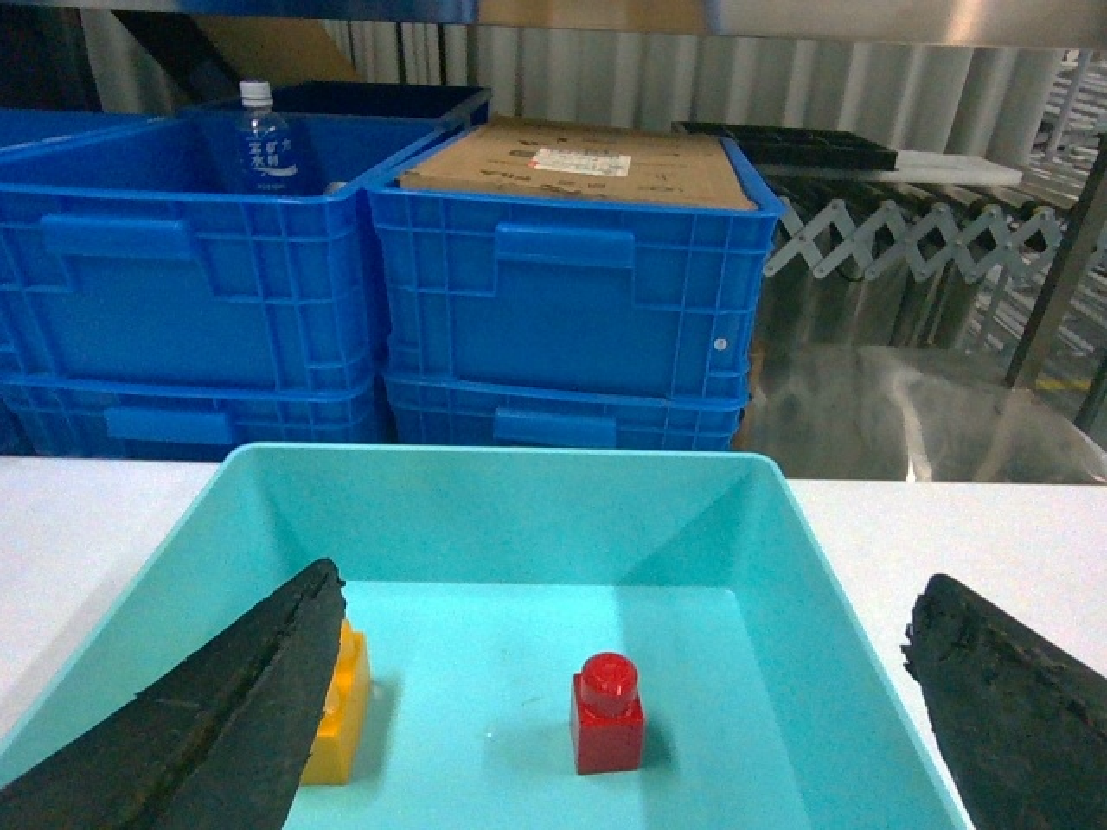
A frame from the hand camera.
[INFO] the red block grip opening: 3 cm.
[INFO] proximity winner the blue box vs the red block: The red block.
[INFO] direct distance the blue box–the red block: 14 cm.
